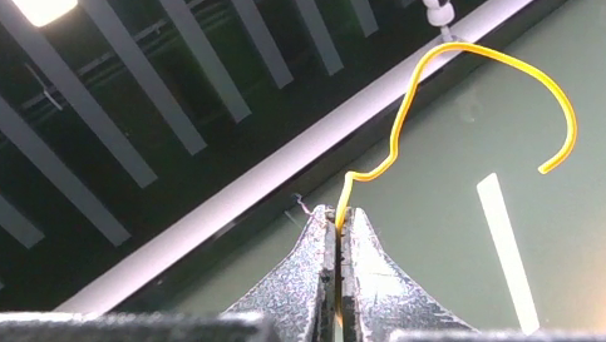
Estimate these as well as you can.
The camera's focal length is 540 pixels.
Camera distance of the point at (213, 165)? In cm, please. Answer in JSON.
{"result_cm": 155.4}
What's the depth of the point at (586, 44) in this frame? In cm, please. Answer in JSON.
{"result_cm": 132.0}
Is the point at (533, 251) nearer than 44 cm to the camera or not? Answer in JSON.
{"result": false}
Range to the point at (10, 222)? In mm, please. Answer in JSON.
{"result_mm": 1426}
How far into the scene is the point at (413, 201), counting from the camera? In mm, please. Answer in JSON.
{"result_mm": 1256}
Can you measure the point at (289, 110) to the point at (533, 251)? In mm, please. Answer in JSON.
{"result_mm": 817}
